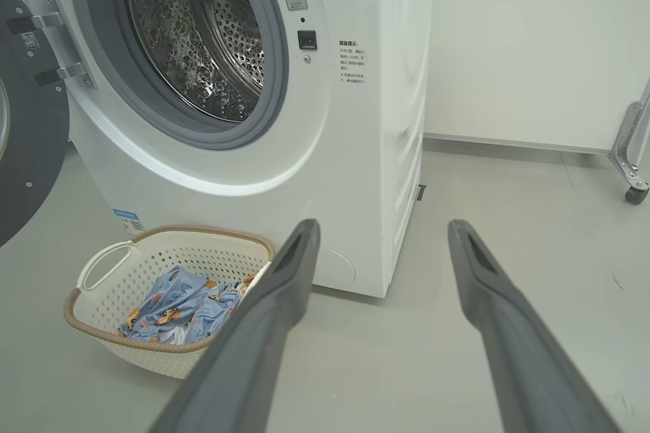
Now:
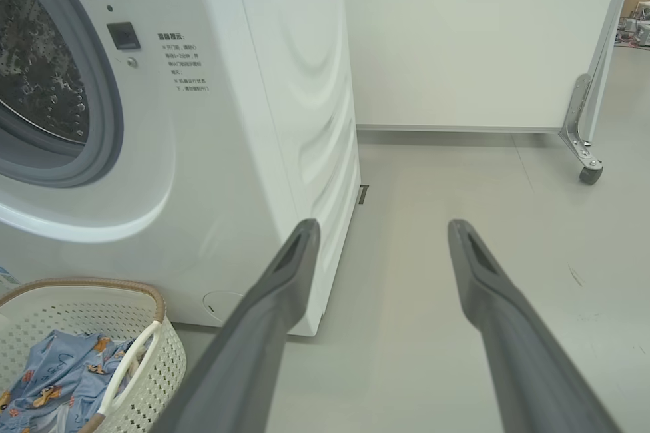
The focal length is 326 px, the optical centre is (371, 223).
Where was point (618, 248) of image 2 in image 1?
out of view
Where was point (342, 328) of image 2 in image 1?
[405, 297]
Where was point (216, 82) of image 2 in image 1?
[371, 78]
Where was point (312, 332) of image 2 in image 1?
[382, 294]
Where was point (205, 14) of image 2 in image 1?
[377, 30]
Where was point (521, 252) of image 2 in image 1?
[567, 254]
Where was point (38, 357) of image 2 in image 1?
[166, 284]
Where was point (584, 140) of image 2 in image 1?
[632, 163]
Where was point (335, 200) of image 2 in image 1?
[405, 192]
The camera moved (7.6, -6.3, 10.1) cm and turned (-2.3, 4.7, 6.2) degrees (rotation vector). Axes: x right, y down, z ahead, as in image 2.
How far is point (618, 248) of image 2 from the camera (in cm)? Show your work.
Same point in image 1: out of view, so can't triangulate
Depth ≈ 65.4 cm
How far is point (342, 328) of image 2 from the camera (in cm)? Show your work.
Same point in image 1: (405, 297)
Lens distortion: small
Corrected for the turn = (405, 297) rotated by (2.3, -4.7, -6.2) degrees = (385, 280)
Parallax in y = 280 - 328 = -48 px
Pixels from centre = 280 - 223 = 57 px
Depth = (focal length * move down - pixels from centre * move ahead) / parallax = (326 * (-6.3) - 57 * 10.1) / (-48) = (-2053.8 - 575.7) / (-48) = -2629.5 / (-48) = 54.8 cm
